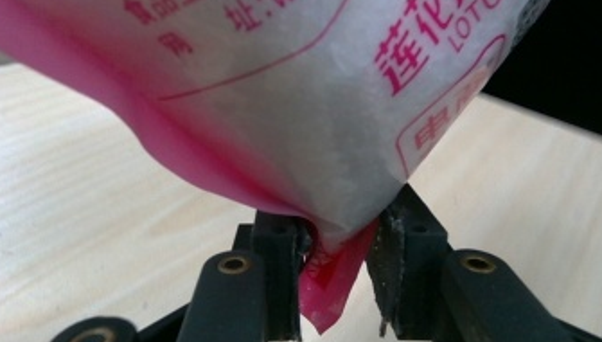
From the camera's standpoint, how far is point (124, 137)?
23.7 centimetres

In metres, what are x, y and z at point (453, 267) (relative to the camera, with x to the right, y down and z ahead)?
(0.027, 0.017, 0.069)

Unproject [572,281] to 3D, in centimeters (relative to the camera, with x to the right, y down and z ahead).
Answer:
(12.2, 5.0, 17.4)

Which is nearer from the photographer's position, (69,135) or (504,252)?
(504,252)

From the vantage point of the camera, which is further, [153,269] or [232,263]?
[153,269]

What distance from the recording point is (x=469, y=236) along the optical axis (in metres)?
0.191

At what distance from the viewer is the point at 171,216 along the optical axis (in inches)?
7.39

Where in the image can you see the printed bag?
[297, 94]

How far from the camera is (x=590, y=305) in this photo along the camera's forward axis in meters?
0.165

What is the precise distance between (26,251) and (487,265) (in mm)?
180

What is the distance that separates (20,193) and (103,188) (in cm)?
3.9

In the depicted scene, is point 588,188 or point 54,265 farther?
point 588,188

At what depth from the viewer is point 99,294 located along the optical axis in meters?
0.152

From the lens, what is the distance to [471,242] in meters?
0.188

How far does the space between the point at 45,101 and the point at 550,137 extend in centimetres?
34.9

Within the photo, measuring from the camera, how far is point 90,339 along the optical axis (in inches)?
2.23

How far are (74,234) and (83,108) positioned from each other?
11.8 centimetres

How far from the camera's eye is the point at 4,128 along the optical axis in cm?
23.6
